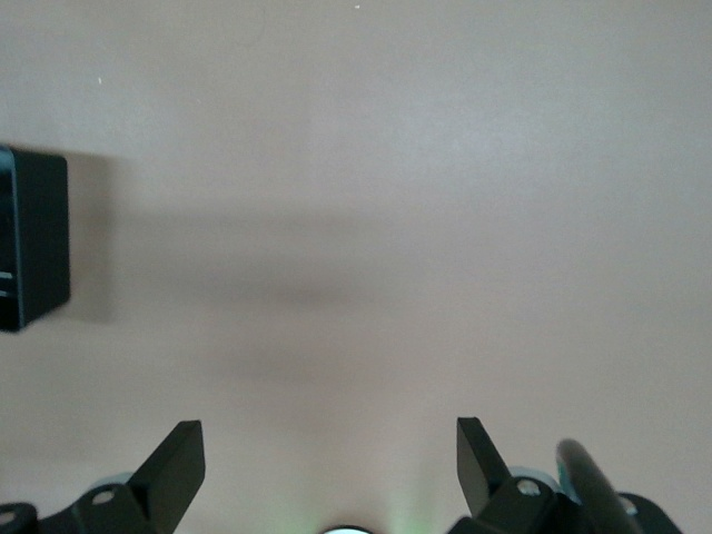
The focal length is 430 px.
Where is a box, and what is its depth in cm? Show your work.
Location: (33, 239)
Opposite edges: (35, 151), (35, 319)
Apparent size = 319 − 151 = 168 px
Physical size ≈ 22.2 cm
Distance from the camera = focal length × physical size / apparent size = 430 × 22.2 / 168 = 56.8 cm
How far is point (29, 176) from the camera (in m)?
0.526
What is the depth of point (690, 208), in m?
0.565
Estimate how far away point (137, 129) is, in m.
0.594
